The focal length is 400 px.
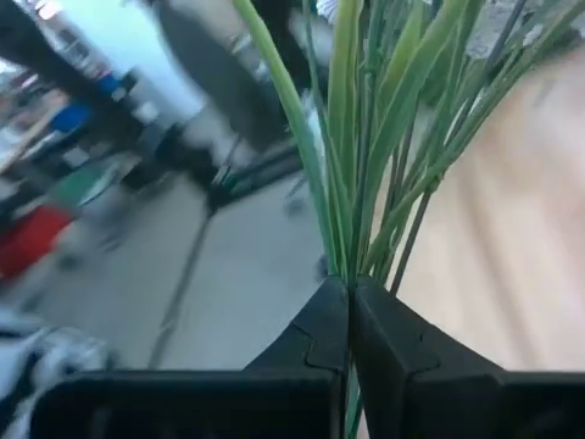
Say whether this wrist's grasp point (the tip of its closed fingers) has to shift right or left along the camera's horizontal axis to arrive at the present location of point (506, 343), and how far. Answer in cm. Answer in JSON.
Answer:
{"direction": "right", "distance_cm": 14.1}

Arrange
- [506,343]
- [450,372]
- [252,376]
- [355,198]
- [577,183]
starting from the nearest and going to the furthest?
[252,376]
[450,372]
[355,198]
[506,343]
[577,183]

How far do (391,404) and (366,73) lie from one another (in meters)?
0.087

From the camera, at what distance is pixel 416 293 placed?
13.91 inches

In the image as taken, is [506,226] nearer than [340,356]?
No

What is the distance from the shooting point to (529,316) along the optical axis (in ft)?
0.929

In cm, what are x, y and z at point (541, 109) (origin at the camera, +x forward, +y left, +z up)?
(40.8, -26.6, 11.8)

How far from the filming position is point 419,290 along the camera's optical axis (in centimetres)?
35.3

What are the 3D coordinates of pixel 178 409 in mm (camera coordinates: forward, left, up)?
(35, 10, -17)

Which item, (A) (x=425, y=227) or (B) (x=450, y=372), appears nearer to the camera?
(B) (x=450, y=372)

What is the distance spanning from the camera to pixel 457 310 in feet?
1.048

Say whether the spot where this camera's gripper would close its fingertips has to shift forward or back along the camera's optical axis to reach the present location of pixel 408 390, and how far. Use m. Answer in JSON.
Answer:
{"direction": "back", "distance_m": 0.051}

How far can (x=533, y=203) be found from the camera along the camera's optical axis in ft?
1.122

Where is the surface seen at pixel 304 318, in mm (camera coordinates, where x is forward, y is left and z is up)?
(77, -2, -19)

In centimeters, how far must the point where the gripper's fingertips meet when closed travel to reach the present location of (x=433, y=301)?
25.9

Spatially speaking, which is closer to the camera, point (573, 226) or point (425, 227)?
point (573, 226)

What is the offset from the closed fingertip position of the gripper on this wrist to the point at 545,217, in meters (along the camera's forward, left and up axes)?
(0.217, -0.200, 0.021)

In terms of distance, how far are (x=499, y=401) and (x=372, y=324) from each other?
41 millimetres

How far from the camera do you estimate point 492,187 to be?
37.9cm

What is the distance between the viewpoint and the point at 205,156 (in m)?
0.667

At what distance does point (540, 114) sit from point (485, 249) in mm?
178

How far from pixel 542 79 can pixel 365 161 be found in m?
0.439

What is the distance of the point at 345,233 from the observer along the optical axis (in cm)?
11.7

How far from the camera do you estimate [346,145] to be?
4.51 inches

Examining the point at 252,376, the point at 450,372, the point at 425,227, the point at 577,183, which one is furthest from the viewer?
the point at 425,227

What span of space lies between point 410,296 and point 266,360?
0.317 meters

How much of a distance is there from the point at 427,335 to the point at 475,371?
1.3cm
